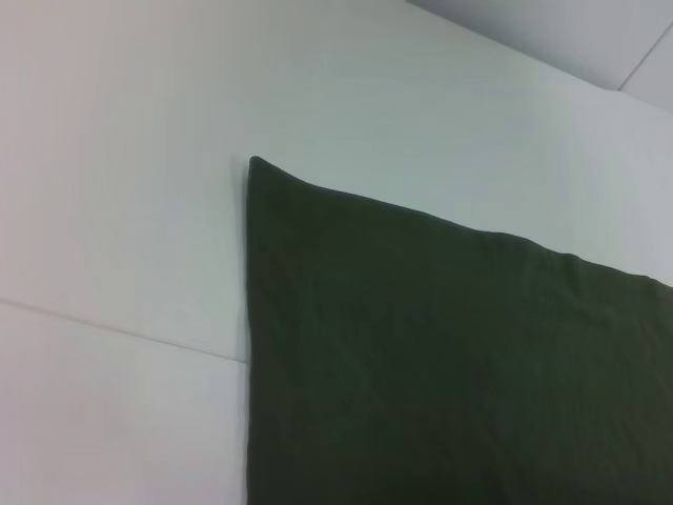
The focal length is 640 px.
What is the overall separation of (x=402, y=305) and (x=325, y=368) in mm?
79

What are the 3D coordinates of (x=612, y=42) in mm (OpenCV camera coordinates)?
(344, -260, 785)

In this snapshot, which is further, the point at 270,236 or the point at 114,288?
the point at 270,236

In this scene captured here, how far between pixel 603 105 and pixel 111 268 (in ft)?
2.131

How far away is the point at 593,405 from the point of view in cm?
40.0

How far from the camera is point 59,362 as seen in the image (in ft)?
0.913

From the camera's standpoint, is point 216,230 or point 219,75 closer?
point 216,230

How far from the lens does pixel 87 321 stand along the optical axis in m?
0.297

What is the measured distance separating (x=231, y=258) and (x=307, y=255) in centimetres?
4.9

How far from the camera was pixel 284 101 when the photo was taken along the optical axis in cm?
49.7

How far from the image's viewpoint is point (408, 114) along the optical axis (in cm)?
56.3

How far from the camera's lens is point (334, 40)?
602mm

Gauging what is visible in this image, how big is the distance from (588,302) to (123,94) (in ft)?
1.173

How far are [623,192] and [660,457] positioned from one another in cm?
31.5

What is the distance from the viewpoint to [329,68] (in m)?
0.561

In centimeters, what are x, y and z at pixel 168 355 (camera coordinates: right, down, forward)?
(-7.6, 4.6, 30.2)

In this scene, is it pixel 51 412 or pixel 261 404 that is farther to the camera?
pixel 261 404

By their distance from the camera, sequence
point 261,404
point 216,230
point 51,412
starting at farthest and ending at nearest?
point 216,230 > point 261,404 > point 51,412

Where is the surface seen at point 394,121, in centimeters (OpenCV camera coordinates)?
(5.6, -11.5, 54.4)

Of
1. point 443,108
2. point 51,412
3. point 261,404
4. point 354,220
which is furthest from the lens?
point 443,108

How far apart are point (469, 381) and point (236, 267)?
0.149 metres

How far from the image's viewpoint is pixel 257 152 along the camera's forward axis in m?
0.438

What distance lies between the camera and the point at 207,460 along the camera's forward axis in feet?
0.902
